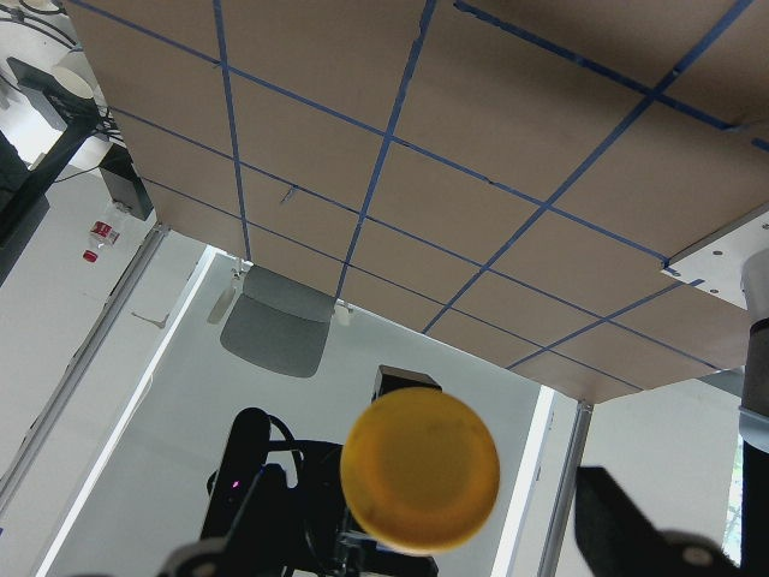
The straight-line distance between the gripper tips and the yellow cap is 0.008 m.
